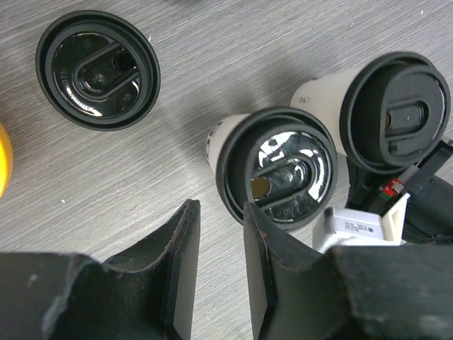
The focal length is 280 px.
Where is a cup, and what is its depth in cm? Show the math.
Position in the image: (271, 156)
Edges: (216, 182), (336, 157)
Size in the image = √((336 - 216)² + (182 - 157)²) = 123 px
Actual size ≈ 8.4 cm
Depth = focal length · actual size / size in the image = 280 · 8.4 / 123 = 19.1 cm
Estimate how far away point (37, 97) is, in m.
0.232
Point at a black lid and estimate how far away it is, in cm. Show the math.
Position in the image: (98, 72)
Edges: (37, 70), (158, 70)
Size in the image = 158 - 37 = 121 px
Actual size ≈ 8.6 cm
Depth = focal length · actual size / size in the image = 280 · 8.6 / 121 = 19.9 cm
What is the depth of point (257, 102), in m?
0.287
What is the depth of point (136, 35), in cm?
20.7
